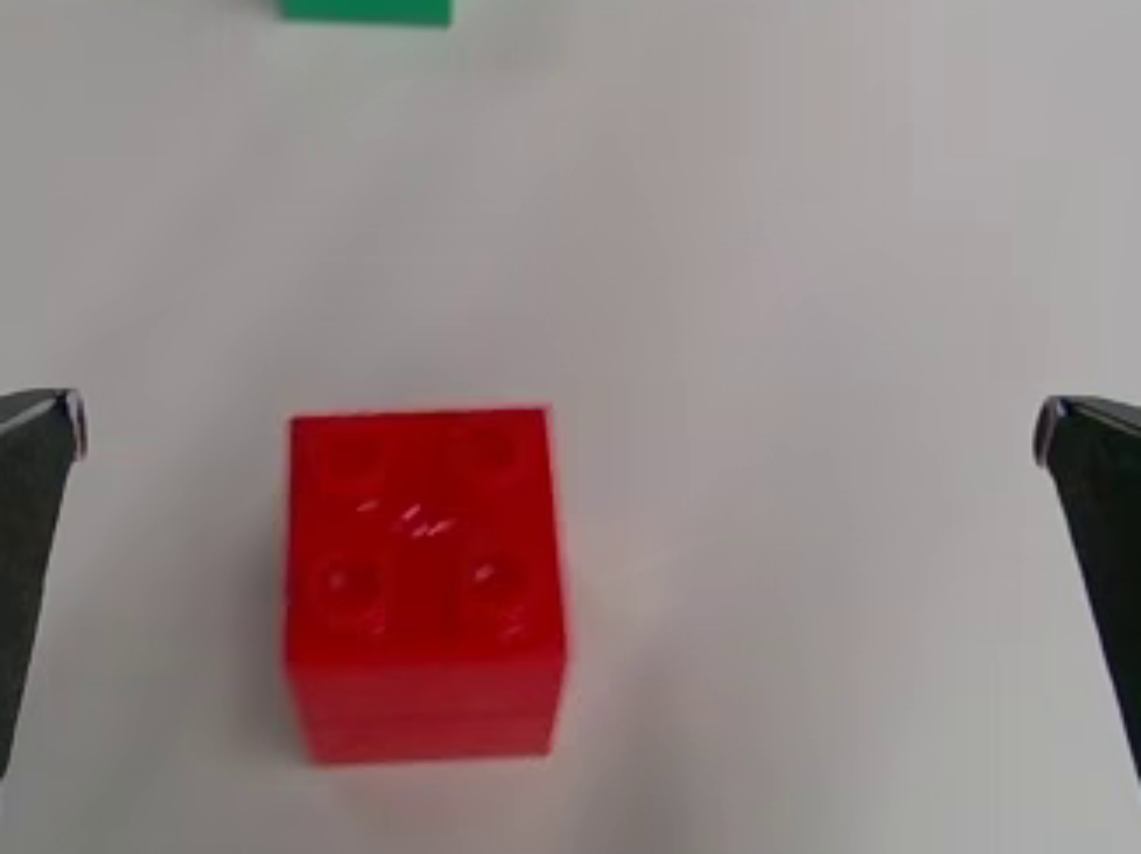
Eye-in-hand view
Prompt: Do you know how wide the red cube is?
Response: 2.9 cm

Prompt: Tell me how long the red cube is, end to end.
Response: 4.2 cm

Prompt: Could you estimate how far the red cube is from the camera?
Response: 15.1 cm

